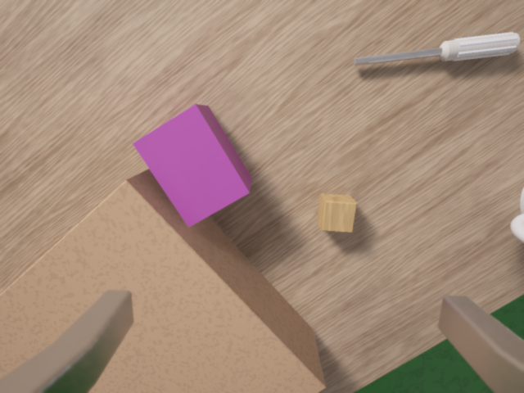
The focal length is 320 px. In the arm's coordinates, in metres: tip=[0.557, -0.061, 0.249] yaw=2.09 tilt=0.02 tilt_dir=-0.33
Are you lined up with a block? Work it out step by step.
Block: at (336, 213)
Where the gripper would land: (273, 189)
Error right in the image ~ 0.049 m
Error up in the image ~ -0.012 m
Image right, in the arm's axes = (cos(yaw), sin(yaw)) = (cos(2.09), sin(2.09)) = (-0.496, 0.868)
Image up, in the arm's axes = (-sin(yaw), cos(yaw)) = (-0.868, -0.496)
Move = error right * image right + error up * image up = 0.049 * (-0.496, 0.868) + (-0.012) * (-0.868, -0.496) = (-0.014, 0.048) m
New position = tip + move = (0.557, -0.061) + (-0.014, 0.048) = (0.543, -0.013) m
Length of the move = sqrt((-0.014)**2 + 0.048**2) = 0.050 m
Lined up (within 0.02 m)? 0.050 >= 0.02, so no
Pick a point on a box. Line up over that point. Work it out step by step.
Box: at (176, 299)
Where the gripper would land: (273, 189)
Error right in the image ~ -0.066 m
Error up in the image ~ -0.064 m
Image right, in the arm's axes = (cos(yaw), sin(yaw)) = (cos(2.09), sin(2.09)) = (-0.496, 0.868)
Image up, in the arm's axes = (-sin(yaw), cos(yaw)) = (-0.868, -0.496)
Move = error right * image right + error up * image up = -0.066 * (-0.496, 0.868) + (-0.064) * (-0.868, -0.496) = (0.088, -0.026) m
New position = tip + move = (0.557, -0.061) + (0.088, -0.026) = (0.645, -0.087) m
Length of the move = sqrt(0.088**2 + (-0.026)**2) = 0.092 m
Lined up before the move (within 0.02 m)? 0.092 >= 0.02, so no
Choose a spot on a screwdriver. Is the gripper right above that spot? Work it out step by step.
Screwdriver: at (454, 50)
Where the gripper would land: (273, 189)
Error right in the image ~ 0.126 m
Error up in the image ~ 0.108 m
Image right, in the arm's axes = (cos(yaw), sin(yaw)) = (cos(2.09), sin(2.09)) = (-0.496, 0.868)
Image up, in the arm's axes = (-sin(yaw), cos(yaw)) = (-0.868, -0.496)
Move = error right * image right + error up * image up = 0.126 * (-0.496, 0.868) + 0.108 * (-0.868, -0.496) = (-0.156, 0.056) m
New position = tip + move = (0.557, -0.061) + (-0.156, 0.056) = (0.401, -0.005) m
Length of the move = sqrt((-0.156)**2 + 0.056**2) = 0.166 m
Lined up (within 0.02 m)? 0.166 >= 0.02, so no
